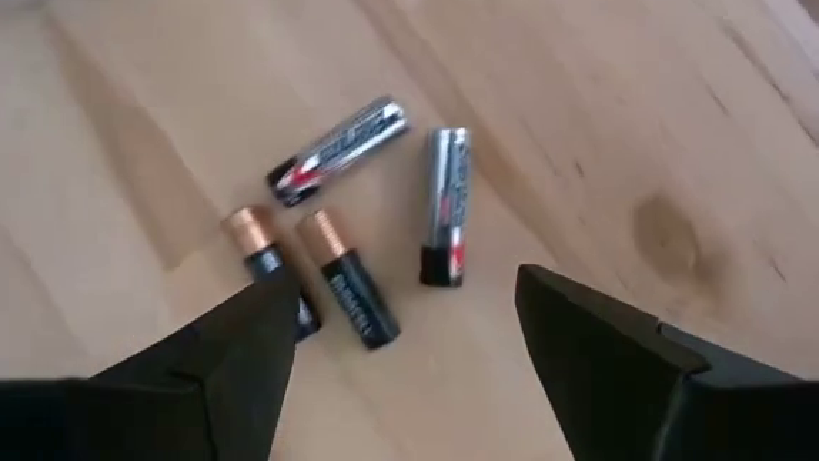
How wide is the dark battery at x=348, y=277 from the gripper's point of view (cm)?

1.3 centimetres

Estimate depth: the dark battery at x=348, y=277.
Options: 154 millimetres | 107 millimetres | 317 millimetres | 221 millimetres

154 millimetres

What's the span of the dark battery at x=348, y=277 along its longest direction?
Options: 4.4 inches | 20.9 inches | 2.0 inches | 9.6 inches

2.0 inches

